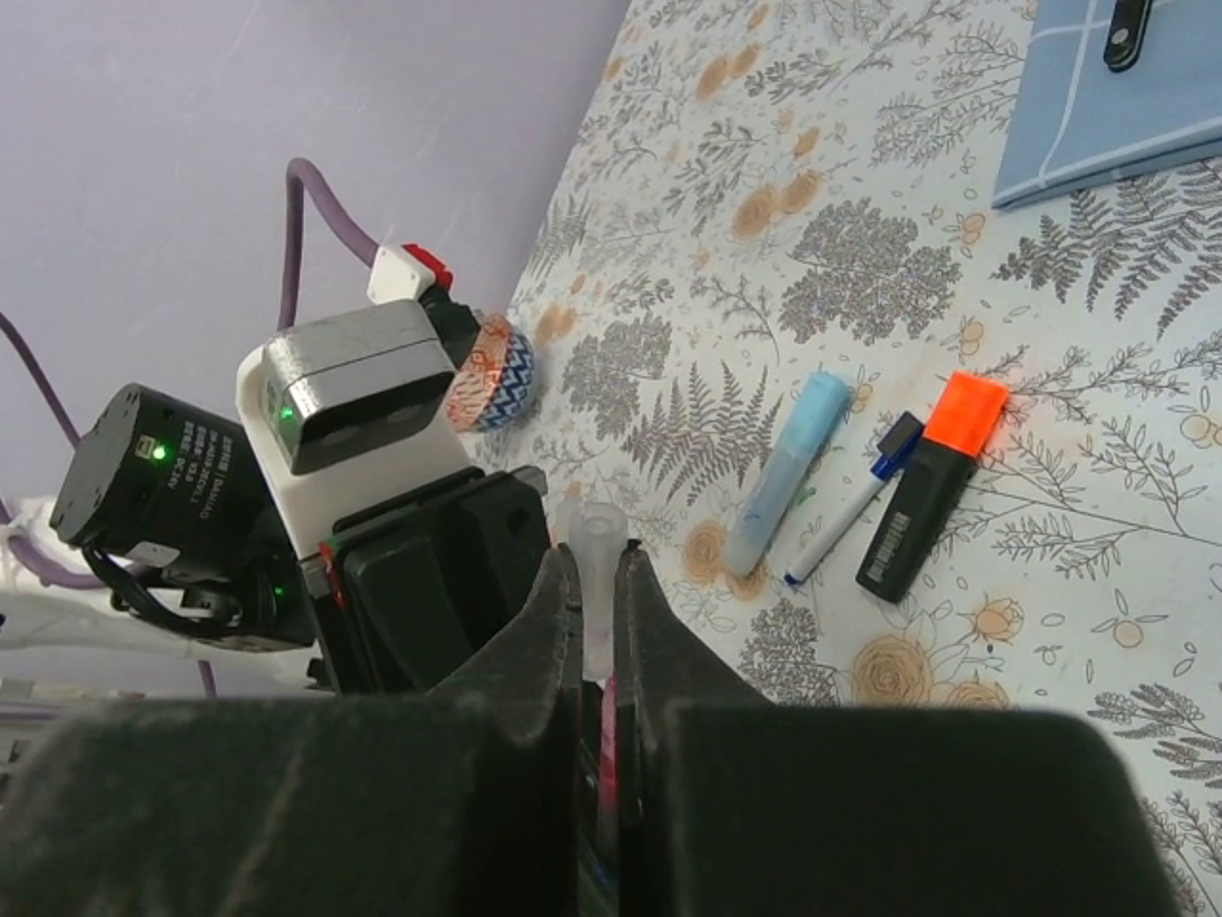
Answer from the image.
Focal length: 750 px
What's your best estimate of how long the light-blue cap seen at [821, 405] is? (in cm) I'd put the light-blue cap seen at [821, 405] at 4.3 cm.
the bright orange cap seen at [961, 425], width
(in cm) 2.5 cm, roughly.
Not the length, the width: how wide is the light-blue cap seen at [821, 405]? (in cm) Somewhere near 2.4 cm.
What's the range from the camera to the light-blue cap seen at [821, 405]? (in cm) 38.8 cm from the camera.
